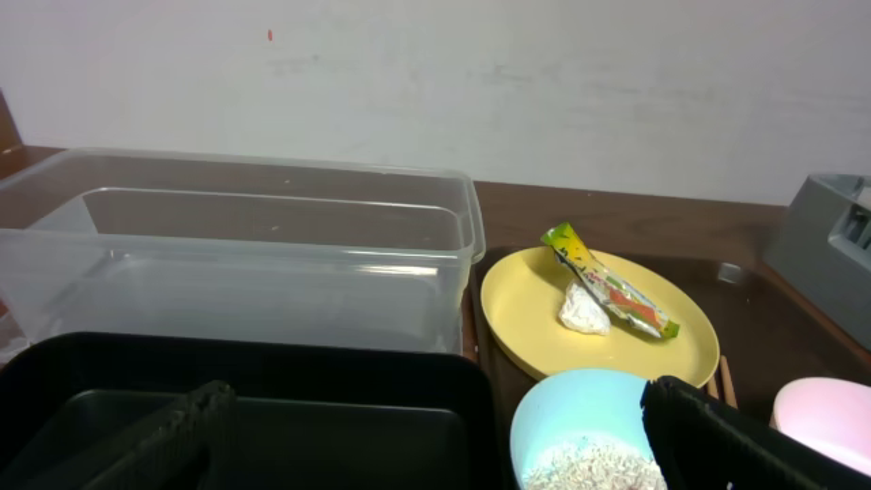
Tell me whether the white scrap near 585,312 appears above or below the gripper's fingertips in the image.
above
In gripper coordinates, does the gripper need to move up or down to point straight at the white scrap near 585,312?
down
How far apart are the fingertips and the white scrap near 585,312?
28 centimeters
